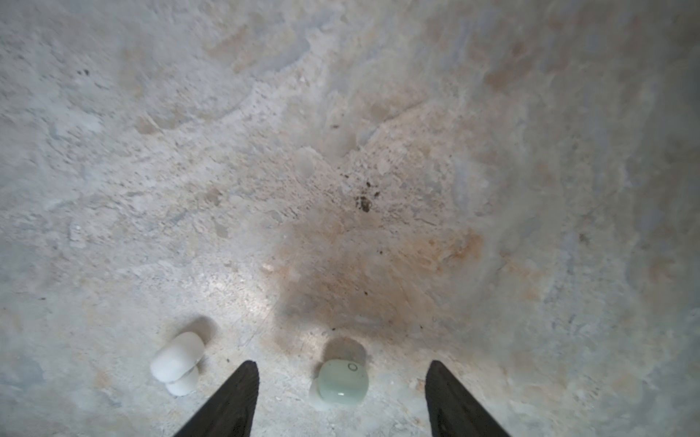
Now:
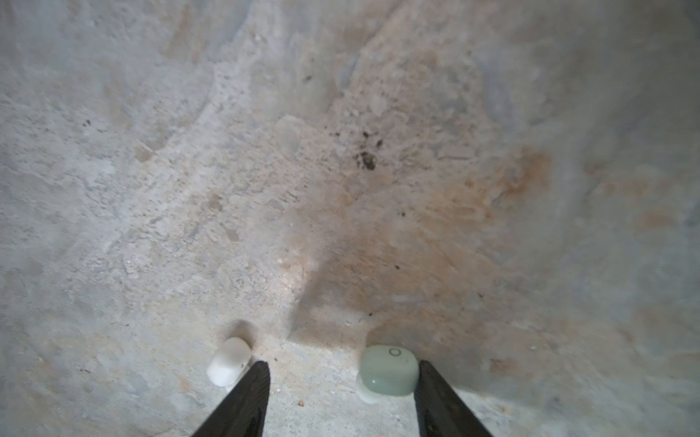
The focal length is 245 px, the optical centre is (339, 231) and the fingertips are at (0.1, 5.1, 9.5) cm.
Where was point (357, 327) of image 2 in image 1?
[319, 339]
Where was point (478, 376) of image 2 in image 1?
[405, 392]
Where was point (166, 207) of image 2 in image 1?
[154, 184]
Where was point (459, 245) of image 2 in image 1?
[415, 285]
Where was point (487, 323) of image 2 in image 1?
[421, 349]
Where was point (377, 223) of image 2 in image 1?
[359, 254]
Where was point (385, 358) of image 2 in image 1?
[345, 372]
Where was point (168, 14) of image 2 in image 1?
[224, 23]
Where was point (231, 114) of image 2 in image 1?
[258, 127]
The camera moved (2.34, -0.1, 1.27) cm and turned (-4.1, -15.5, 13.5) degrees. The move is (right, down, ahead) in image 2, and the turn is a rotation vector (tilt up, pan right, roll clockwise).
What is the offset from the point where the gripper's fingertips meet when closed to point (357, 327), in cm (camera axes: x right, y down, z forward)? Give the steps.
In image 1: (319, 339)
Lens distortion: small
With the camera's turn undone = (319, 339) rotated by (4.1, 15.5, -13.5) degrees = (409, 315)
Shift in x = 409 - 357 = 52 px
Pixels from centre = 409 - 339 = 70 px
Depth = (focal length * move right - pixels from centre * move ahead) / shift = (245 * 2.34 - 70 * 1.27) / 52 = (573.3 - 88.9) / 52 = 484.4 / 52 = 9.3 cm
Right of the camera: about 0.7 cm
Down from the camera: about 3.4 cm
From the fingertips = (right, down, depth) - fingertips = (0.7, 3.4, 9.3) - (0.1, 5.1, 9.5) = (0.6, -1.7, -0.2) cm
Would the fingertips close on that exact spot? maybe
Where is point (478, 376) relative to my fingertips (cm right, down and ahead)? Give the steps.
In image 1: (405, 392)
Lens distortion: small
With the camera's turn undone = (405, 392) rotated by (4.1, 15.5, -13.5) degrees = (518, 359)
Shift in x = 518 - 478 = 40 px
Pixels from centre = 518 - 339 = 179 px
Depth = (focal length * move right - pixels from centre * move ahead) / shift = (245 * 2.34 - 179 * 1.27) / 40 = (573.3 - 227.33) / 40 = 345.97 / 40 = 8.6 cm
Right of the camera: about 4.9 cm
Down from the camera: about 4.8 cm
From the fingertips = (right, down, depth) - fingertips = (4.9, 4.8, 8.6) - (0.1, 5.1, 9.5) = (4.8, -0.3, -0.9) cm
Would the fingertips close on that exact spot? maybe
